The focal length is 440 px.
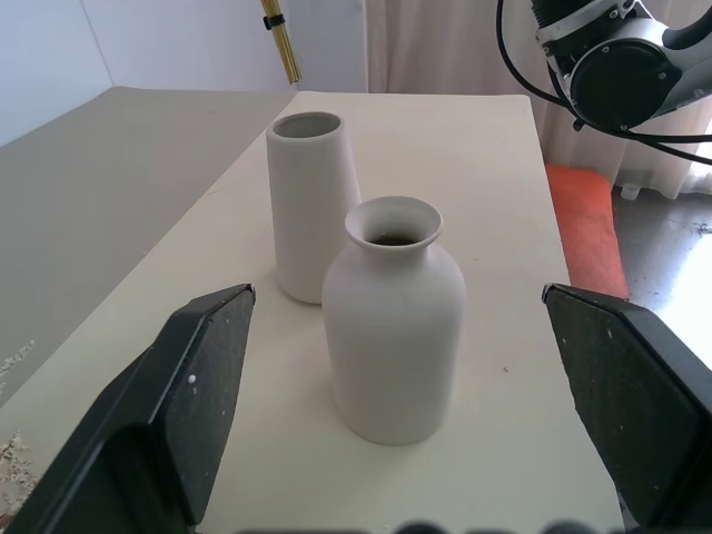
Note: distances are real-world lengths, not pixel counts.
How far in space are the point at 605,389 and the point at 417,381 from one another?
16.0 cm

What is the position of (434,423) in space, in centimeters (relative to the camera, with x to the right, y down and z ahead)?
(4.7, 9.3, 26.2)

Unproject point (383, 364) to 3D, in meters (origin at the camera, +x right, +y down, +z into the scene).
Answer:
(0.014, 0.049, 0.223)

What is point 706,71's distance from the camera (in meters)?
0.288

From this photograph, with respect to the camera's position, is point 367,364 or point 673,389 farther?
point 367,364

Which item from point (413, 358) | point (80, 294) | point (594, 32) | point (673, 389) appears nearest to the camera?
point (673, 389)

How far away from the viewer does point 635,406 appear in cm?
7.0

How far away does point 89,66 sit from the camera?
31.39 inches

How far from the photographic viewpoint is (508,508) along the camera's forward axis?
233mm

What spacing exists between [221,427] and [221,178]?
508mm

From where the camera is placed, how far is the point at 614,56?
0.299m

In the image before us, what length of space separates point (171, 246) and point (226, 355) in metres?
0.394

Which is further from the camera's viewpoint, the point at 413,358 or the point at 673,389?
the point at 413,358

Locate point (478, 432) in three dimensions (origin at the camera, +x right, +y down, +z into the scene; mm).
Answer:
(76, 101, 267)

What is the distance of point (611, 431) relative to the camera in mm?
77

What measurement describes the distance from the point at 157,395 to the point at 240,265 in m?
0.358

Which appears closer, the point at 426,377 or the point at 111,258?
the point at 426,377

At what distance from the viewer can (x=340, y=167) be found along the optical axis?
31.1cm

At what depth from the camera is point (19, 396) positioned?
0.310 meters

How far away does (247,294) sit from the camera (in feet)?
0.323

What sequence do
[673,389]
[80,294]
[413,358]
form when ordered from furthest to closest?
[80,294]
[413,358]
[673,389]

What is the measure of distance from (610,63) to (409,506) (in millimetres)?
320
